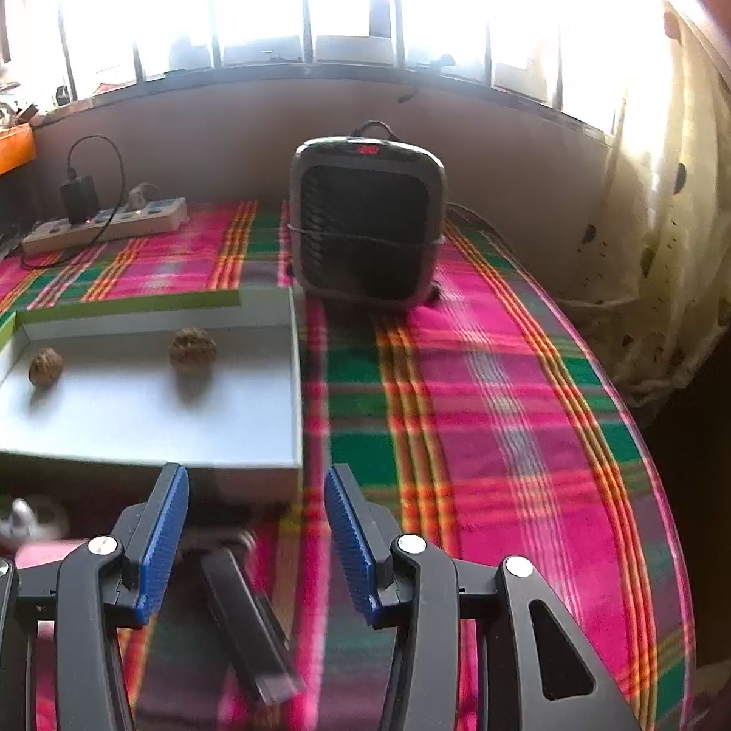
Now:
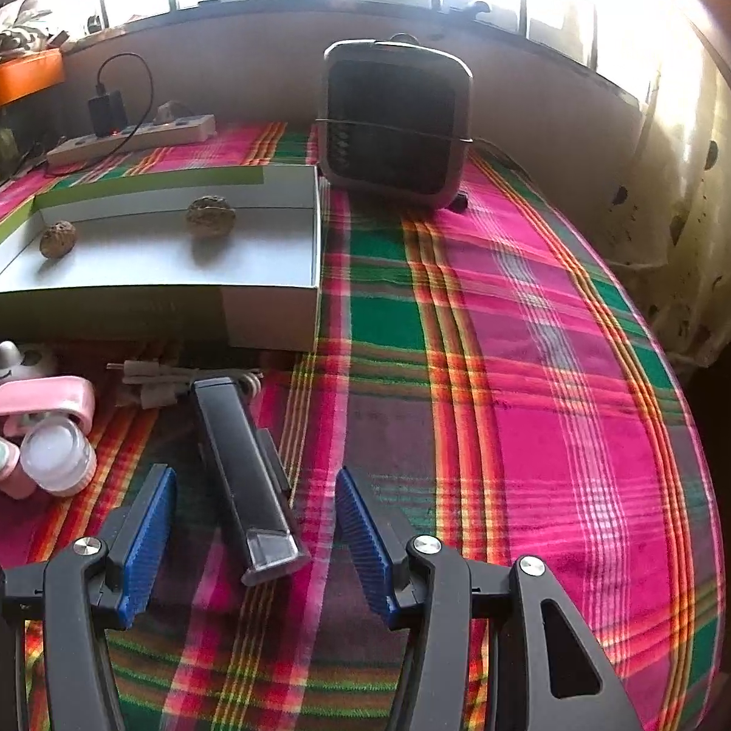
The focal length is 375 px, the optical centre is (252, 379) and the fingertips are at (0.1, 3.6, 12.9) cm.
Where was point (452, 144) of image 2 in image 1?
[424, 250]
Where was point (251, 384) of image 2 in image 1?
[246, 543]
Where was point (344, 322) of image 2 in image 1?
[325, 466]
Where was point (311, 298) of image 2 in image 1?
[294, 472]
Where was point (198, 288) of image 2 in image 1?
[192, 469]
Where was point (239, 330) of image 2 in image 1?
[231, 494]
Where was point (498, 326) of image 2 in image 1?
[468, 445]
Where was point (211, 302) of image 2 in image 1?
[203, 475]
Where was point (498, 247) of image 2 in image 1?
[470, 346]
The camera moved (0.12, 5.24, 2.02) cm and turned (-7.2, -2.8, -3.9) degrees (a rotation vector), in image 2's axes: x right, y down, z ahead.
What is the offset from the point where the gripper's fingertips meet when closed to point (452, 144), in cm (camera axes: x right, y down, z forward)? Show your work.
Match in image 1: (424, 250)
Lens distortion: too large to triangulate
Estimated depth: about 19.6 cm
Right of the camera: about 14.0 cm
Down from the camera: about -16.4 cm
Offset = (right, down, depth) - fingertips = (14.0, -16.4, 19.6) - (0.1, 3.6, 12.9) = (13.9, -20.0, 6.7) cm
Between the fingers? no
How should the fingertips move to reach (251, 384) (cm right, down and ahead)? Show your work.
Match in image 1: (246, 543)
Lens distortion: too large to triangulate
Estimated depth: about 14.7 cm
Right of the camera = (x - centre x) * depth / focal length = (251 - 252) * 14.7 / 375 = 0.0 cm
Down from the camera = (y - centre y) * depth / focal length = (384 - 379) * 14.7 / 375 = 0.2 cm
Offset = (right, down, depth) - fingertips = (0.0, 0.2, 14.7) - (0.1, 3.6, 12.9) = (-0.1, -3.4, 1.8) cm
Between the fingers? no
